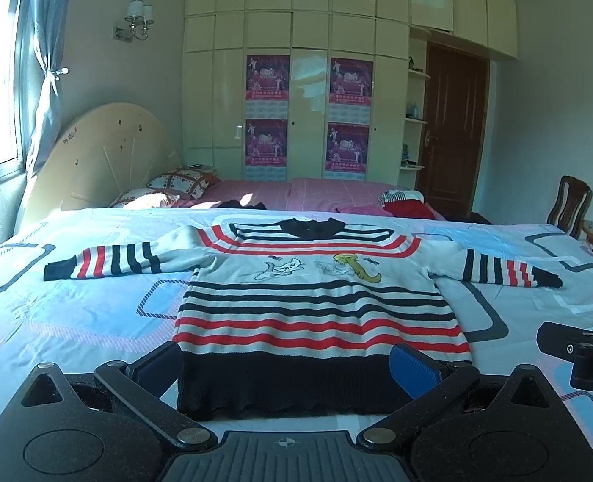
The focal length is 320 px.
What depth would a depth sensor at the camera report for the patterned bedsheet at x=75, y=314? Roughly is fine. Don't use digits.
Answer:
forty centimetres
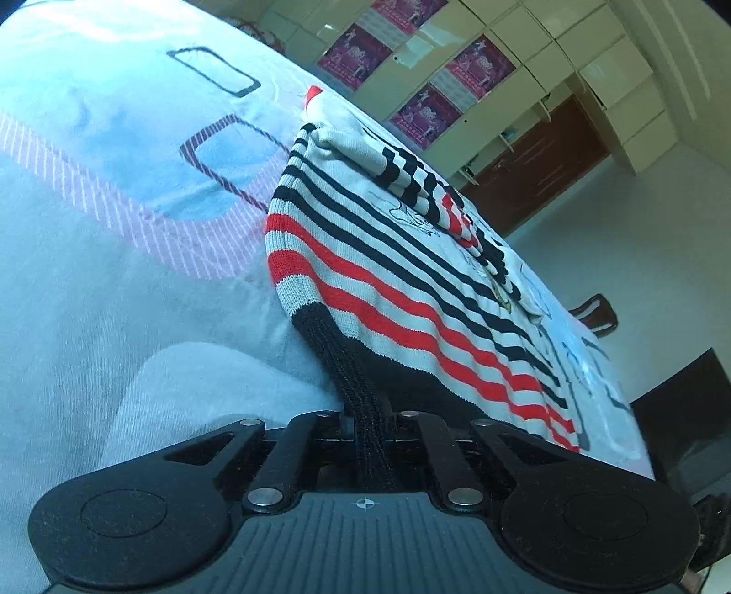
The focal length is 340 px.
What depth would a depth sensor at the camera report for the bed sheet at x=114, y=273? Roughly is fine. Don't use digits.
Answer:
eleven centimetres
